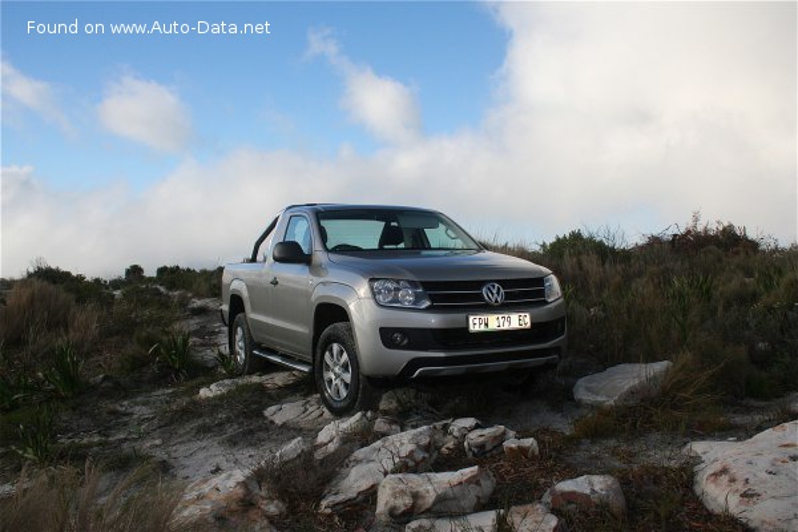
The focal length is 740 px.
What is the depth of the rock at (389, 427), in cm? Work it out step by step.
Edge pixels: (373, 426), (401, 426)
Physical span ≈ 20.8 cm
Span in the image = 401 - 373 = 28 px
Depth = focal length · physical span / span in the image = 740 · 20.8 / 28 = 549.7 cm
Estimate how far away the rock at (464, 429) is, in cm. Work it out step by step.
Edge pixels: (451, 436), (475, 418)
Physical span ≈ 21.4 cm
Span in the image = √((475 - 451)² + (436 - 418)²) = 30 px
Depth = focal length · physical span / span in the image = 740 · 21.4 / 30 = 527.9 cm
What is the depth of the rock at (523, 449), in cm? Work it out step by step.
Edge pixels: (502, 449), (539, 447)
Physical span ≈ 23.8 cm
Span in the image = √((539 - 502)² + (449 - 447)²) = 37 px
Depth = focal length · physical span / span in the image = 740 · 23.8 / 37 = 476.0 cm
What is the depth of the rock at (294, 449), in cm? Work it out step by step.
Edge pixels: (275, 461), (306, 440)
Physical span ≈ 25.3 cm
Span in the image = √((306 - 275)² + (461 - 440)²) = 37 px
Depth = focal length · physical span / span in the image = 740 · 25.3 / 37 = 506.0 cm
